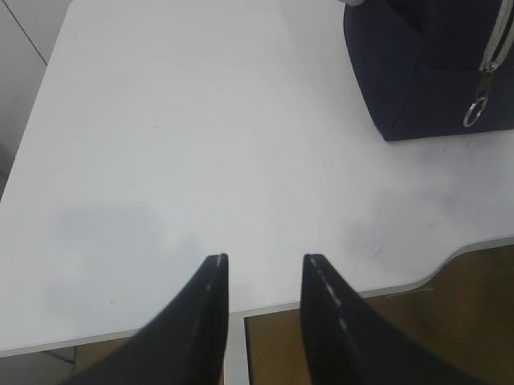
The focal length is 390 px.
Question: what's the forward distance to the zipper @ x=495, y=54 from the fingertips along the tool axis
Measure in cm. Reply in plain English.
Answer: Along the tool axis, the zipper @ x=495, y=54 sits beyond the tool tip by 22.1 cm.

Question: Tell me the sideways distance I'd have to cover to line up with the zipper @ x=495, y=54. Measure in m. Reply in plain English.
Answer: The horizontal offset in the image from the tool tip to the zipper @ x=495, y=54 is 0.178 m right.

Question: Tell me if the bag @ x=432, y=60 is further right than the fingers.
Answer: Yes.

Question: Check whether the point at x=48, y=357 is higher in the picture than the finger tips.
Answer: No.

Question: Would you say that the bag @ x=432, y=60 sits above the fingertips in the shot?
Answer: Yes.

